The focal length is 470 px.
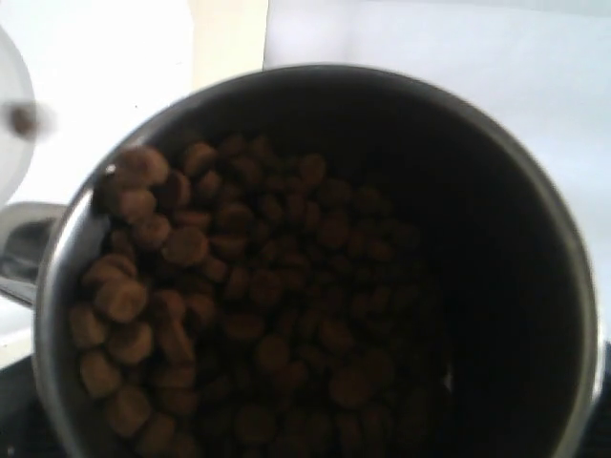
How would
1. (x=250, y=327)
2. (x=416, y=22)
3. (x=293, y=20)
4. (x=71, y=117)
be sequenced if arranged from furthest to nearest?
(x=293, y=20), (x=416, y=22), (x=71, y=117), (x=250, y=327)

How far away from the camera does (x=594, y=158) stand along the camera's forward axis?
482 mm

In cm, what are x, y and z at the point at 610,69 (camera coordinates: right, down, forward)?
(30.5, -14.1, 47.3)

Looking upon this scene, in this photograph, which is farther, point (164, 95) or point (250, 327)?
point (164, 95)

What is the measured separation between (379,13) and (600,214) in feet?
1.065

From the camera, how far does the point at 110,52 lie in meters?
0.383

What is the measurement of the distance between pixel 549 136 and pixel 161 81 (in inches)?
15.54

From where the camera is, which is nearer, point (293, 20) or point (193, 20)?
point (193, 20)

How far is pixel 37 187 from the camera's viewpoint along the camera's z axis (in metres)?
0.335

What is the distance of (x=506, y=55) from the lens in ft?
1.655

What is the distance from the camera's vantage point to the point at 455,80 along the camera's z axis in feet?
1.719

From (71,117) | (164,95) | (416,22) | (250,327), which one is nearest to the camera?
(250,327)

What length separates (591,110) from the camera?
0.480 meters

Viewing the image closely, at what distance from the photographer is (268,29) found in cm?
61.4

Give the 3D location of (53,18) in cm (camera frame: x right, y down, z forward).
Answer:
(-17.4, -13.4, 33.0)

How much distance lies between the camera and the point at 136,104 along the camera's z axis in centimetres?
41.9

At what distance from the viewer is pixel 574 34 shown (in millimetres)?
482

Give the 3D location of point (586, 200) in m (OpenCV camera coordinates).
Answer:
(0.288, -0.010, 0.486)

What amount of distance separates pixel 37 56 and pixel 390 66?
369 mm

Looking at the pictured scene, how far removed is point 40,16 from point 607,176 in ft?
1.700

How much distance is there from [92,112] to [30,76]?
0.193 feet

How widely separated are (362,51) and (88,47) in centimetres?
31.6

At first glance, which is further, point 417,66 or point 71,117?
point 417,66
